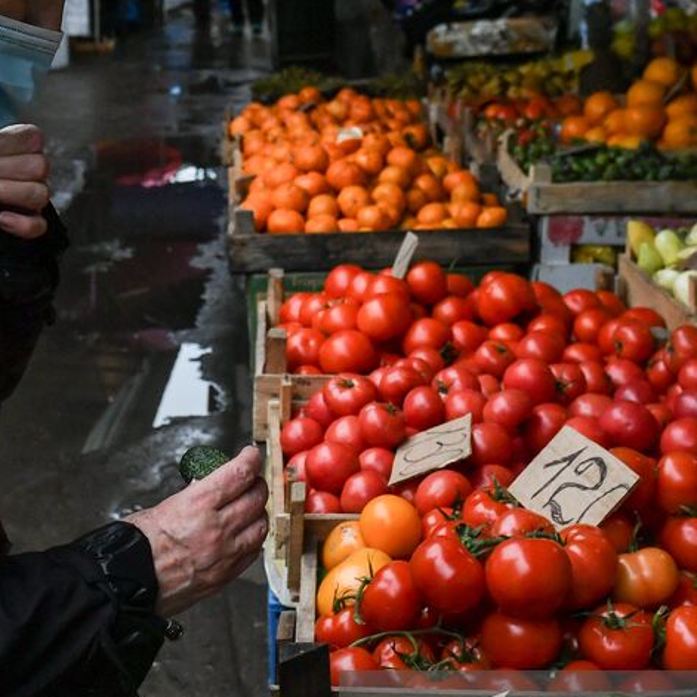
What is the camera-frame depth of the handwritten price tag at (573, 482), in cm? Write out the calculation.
Edge pixels: (603, 446), (545, 518)
Physical span across the line of sight ≈ 17.4 cm
Span in the image = sqrt((603 - 545)^2 + (518 - 446)^2) = 92 px
Focal length ≈ 1390 px
Distance from the camera = focal length * physical span / span in the image = 1390 * 17.4 / 92 = 262.9 cm
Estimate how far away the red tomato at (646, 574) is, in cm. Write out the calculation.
Edge pixels: (615, 578), (680, 578)
Physical span across the line of sight ≈ 11.8 cm
Span in the image = 680 - 615 = 65 px
Distance from the camera = focal length * physical span / span in the image = 1390 * 11.8 / 65 = 252.3 cm
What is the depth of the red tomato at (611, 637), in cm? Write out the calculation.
Edge pixels: (576, 637), (655, 637)
Physical span across the line of sight ≈ 13.7 cm
Span in the image = 655 - 576 = 79 px
Distance from the camera = focal length * physical span / span in the image = 1390 * 13.7 / 79 = 241.1 cm
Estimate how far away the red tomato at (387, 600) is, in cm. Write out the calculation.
Edge pixels: (395, 560), (395, 631)
Physical span across the line of sight ≈ 12.5 cm
Span in the image = 631 - 560 = 71 px
Distance from the camera = focal length * physical span / span in the image = 1390 * 12.5 / 71 = 244.7 cm
